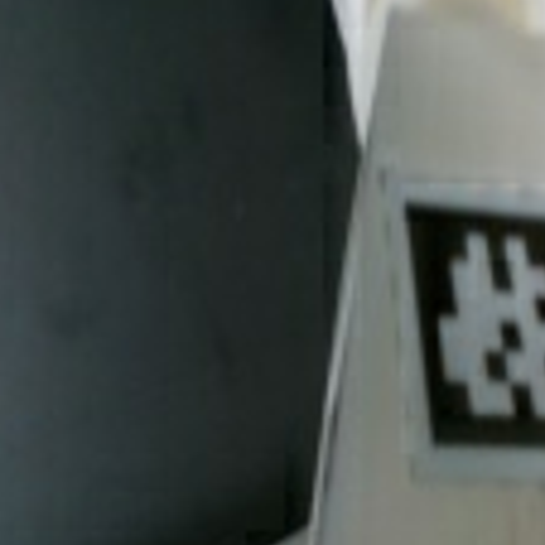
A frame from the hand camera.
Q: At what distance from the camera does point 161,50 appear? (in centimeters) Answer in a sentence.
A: The camera sees point 161,50 at a depth of 15.9 centimeters.
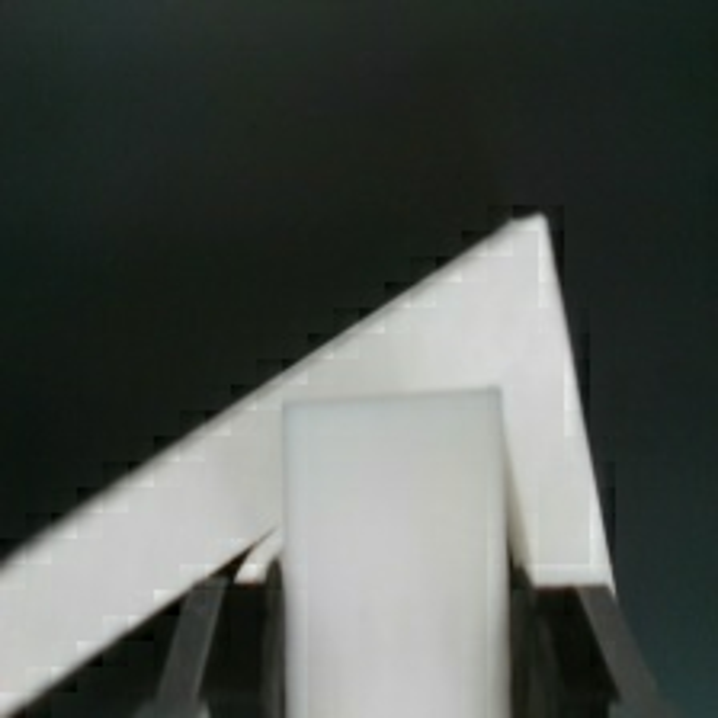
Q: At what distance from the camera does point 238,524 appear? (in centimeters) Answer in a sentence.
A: The camera sees point 238,524 at a depth of 14.0 centimeters.
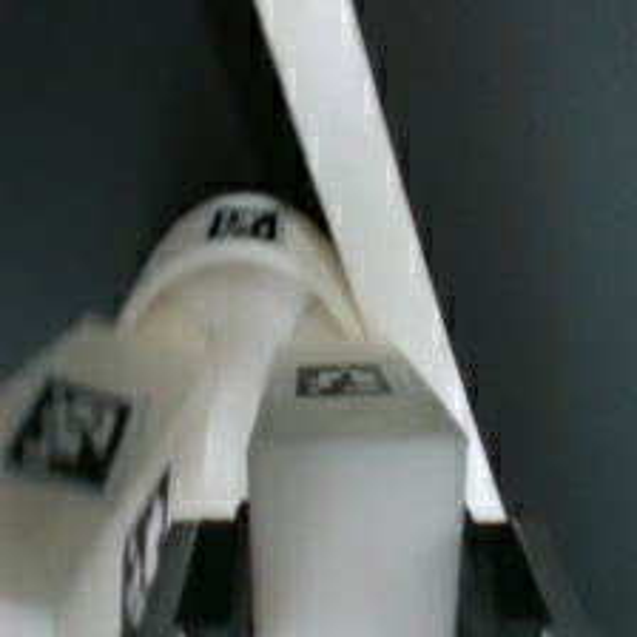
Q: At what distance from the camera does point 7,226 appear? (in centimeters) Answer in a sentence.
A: The camera sees point 7,226 at a depth of 15.0 centimeters.
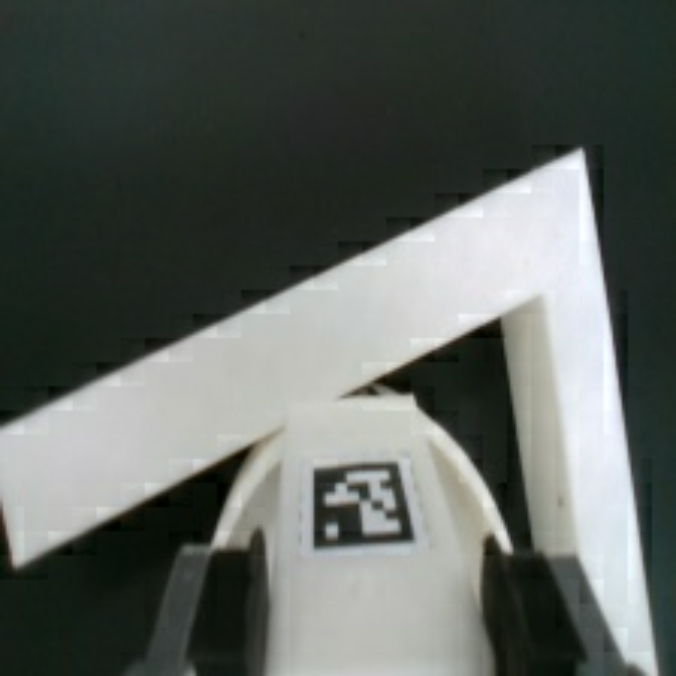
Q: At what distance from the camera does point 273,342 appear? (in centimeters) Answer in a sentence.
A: The camera sees point 273,342 at a depth of 12.9 centimeters.
